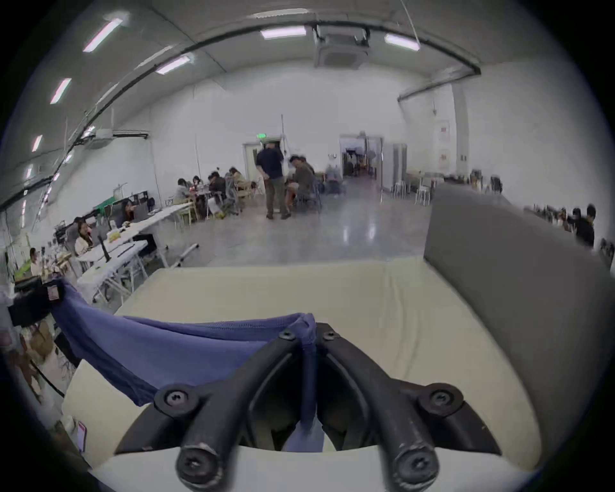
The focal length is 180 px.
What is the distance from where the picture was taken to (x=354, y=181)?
7164 millimetres

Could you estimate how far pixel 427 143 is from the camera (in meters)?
5.617

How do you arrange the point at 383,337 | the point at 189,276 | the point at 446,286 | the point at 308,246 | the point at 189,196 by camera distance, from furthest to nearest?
the point at 189,196 → the point at 308,246 → the point at 189,276 → the point at 446,286 → the point at 383,337

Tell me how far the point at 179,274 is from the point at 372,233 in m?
2.706

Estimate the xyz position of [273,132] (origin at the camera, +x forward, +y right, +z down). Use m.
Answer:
(5.589, -1.226, -4.024)

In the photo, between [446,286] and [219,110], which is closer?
[446,286]

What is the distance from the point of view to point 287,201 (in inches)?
146.70

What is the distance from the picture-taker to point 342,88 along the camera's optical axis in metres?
4.864

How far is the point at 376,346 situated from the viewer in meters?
0.552

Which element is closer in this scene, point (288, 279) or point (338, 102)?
point (288, 279)

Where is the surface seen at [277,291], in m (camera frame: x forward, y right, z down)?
(0.894, -0.150, 0.226)

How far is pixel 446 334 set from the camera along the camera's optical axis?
52.2 cm

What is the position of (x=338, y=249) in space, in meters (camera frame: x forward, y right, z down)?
(2.459, 0.415, 0.038)

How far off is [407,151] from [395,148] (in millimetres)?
1424

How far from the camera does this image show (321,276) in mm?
976

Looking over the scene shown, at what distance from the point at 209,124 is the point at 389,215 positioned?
688.3 cm

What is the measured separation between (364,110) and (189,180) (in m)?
7.289

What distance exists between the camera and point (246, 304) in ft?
2.662

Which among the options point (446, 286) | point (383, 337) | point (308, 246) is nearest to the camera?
point (383, 337)

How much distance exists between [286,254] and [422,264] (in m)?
1.704

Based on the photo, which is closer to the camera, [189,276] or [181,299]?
[181,299]

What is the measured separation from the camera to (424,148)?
5.715m

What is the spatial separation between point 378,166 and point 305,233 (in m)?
5.334
